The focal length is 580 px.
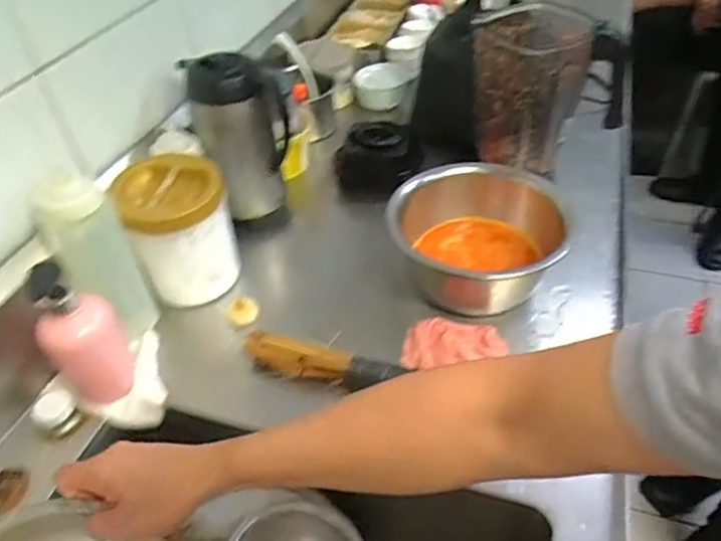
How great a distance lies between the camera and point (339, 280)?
3.101 ft

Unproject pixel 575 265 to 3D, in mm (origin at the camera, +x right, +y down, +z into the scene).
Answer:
(303, -6, 808)

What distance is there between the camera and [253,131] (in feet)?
2.733

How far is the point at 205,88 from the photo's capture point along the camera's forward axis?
0.788 meters

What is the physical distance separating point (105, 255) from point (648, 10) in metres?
2.108

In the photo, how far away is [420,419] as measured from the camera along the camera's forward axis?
0.389 meters

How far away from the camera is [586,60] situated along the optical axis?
795mm

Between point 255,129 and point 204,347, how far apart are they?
32.4 centimetres

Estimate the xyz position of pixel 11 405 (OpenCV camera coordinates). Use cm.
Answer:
(-41.5, 16.1, 68.4)

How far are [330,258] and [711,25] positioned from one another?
6.174ft

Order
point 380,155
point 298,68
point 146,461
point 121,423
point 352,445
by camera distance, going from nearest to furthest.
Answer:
point 352,445 → point 146,461 → point 121,423 → point 380,155 → point 298,68

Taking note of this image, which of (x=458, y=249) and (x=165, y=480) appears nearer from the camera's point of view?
(x=165, y=480)

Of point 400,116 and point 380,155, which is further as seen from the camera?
point 400,116

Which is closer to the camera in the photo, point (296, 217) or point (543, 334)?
point (543, 334)

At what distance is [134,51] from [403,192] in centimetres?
53.5

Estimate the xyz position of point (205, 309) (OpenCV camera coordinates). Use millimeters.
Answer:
(-220, 55, 817)

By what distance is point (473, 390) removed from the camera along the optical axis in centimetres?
37.9

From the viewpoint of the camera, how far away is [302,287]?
3.091 feet

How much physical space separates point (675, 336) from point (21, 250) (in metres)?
0.652

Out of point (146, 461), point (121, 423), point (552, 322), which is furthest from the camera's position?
point (552, 322)

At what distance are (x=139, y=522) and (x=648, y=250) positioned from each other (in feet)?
6.789

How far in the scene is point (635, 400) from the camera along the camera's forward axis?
0.290 meters

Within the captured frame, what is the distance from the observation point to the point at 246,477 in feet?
1.412
